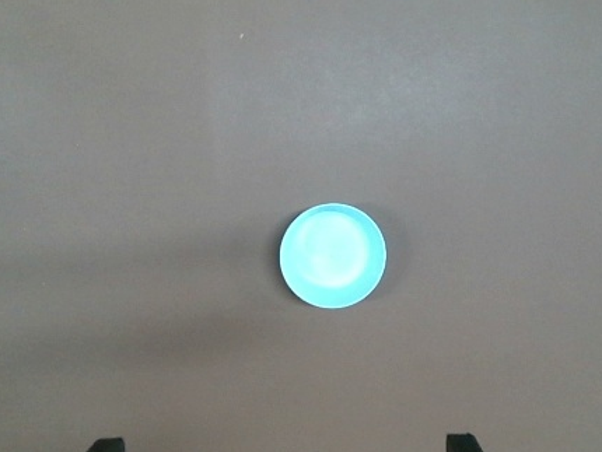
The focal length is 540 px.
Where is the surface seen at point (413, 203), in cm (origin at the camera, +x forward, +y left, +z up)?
(64.5, -13.5, 2.6)

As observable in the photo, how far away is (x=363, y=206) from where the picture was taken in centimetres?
64.5

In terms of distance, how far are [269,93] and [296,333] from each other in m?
0.287

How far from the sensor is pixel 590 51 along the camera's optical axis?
62.2 cm

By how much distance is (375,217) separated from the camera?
2.120 ft

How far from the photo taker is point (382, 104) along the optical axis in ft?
2.061

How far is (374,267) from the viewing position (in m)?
0.627

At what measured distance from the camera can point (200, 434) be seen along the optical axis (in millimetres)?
667

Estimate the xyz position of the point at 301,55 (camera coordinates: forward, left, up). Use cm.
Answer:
(62.0, -0.1, 19.3)

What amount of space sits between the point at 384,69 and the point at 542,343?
0.390 meters

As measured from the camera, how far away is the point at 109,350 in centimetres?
65.7

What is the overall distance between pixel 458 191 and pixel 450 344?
19.1 cm

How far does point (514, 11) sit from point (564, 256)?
11.65 inches

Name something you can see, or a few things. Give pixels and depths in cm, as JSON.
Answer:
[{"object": "blue bowl", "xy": [332, 255], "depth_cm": 64.5}]

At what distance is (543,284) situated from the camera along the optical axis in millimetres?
655
